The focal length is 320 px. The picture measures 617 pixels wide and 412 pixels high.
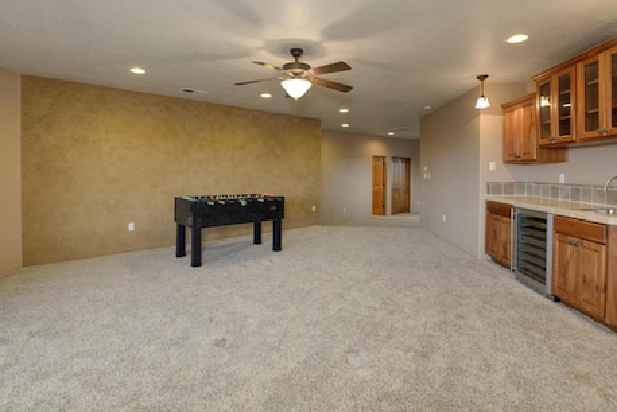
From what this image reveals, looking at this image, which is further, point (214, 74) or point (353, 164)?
point (353, 164)

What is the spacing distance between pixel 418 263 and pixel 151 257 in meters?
3.70

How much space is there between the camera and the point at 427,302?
10.2 ft

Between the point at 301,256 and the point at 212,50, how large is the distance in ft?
9.73

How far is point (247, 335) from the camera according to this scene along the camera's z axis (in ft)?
8.10

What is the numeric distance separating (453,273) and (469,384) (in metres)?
2.13

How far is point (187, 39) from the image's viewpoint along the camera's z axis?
2.77 meters

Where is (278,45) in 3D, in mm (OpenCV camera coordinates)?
(-296, -1559, 2906)

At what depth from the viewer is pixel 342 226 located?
7374 mm

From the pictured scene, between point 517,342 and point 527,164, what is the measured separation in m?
2.85

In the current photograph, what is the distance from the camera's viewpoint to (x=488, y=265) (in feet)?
13.9

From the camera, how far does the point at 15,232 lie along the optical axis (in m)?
3.96

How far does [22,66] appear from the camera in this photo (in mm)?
3465

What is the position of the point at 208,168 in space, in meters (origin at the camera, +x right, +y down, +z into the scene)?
(-1.77, -0.68, 5.48)

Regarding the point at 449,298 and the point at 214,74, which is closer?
the point at 449,298

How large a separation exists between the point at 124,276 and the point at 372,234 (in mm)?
4249

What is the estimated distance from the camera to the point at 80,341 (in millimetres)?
2357

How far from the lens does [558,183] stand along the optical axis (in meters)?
3.91

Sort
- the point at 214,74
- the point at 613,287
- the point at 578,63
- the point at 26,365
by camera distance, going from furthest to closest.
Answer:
1. the point at 214,74
2. the point at 578,63
3. the point at 613,287
4. the point at 26,365

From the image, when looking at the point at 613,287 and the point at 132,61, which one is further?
the point at 132,61

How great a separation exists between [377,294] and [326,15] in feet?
8.54

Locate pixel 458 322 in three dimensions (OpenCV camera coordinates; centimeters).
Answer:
(121, 92, 270)

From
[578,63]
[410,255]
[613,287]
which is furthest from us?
[410,255]
